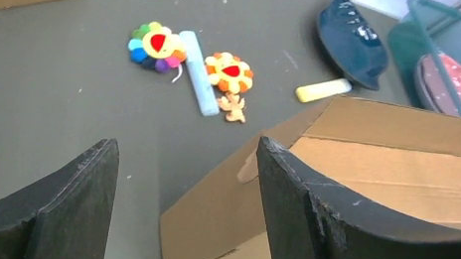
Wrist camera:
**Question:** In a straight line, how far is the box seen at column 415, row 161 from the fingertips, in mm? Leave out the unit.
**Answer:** 255

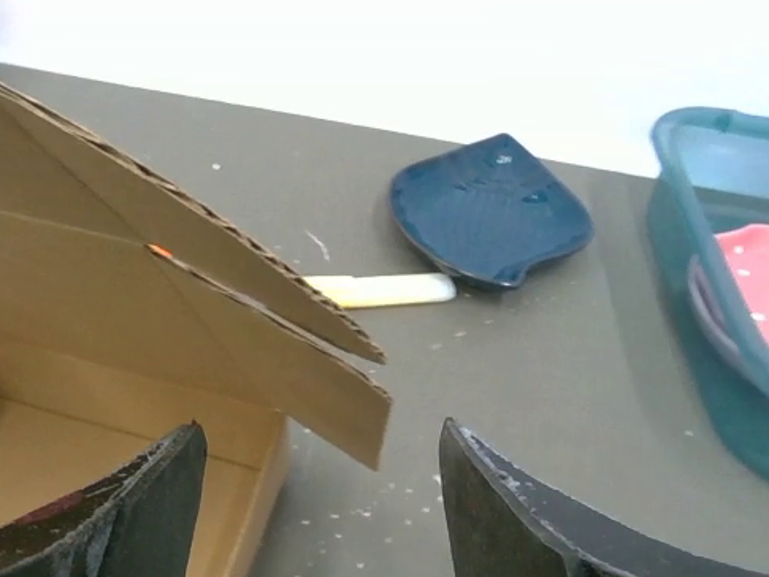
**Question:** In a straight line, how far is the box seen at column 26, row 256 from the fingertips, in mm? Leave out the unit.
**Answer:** 134

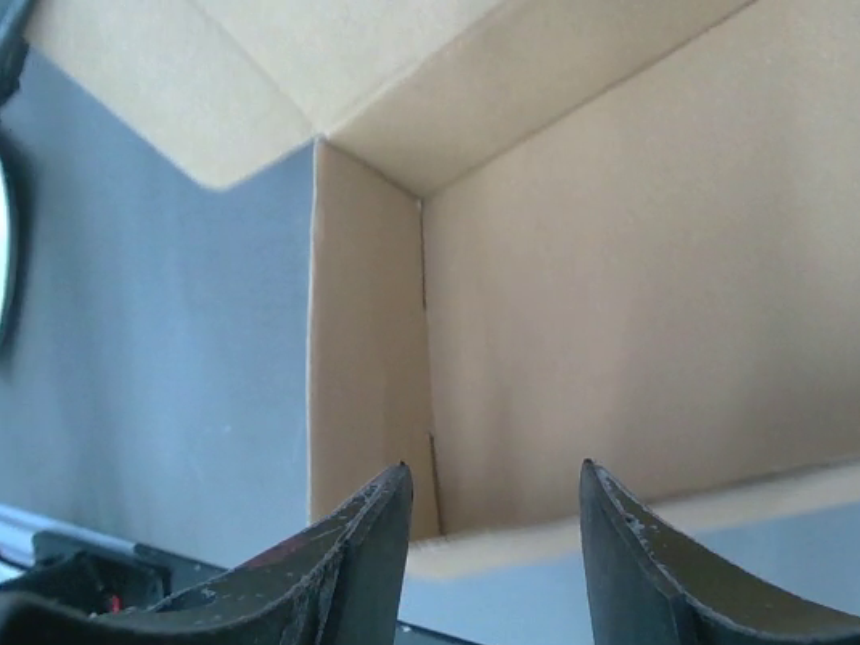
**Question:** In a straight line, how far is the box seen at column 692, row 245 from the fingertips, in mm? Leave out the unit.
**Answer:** 147

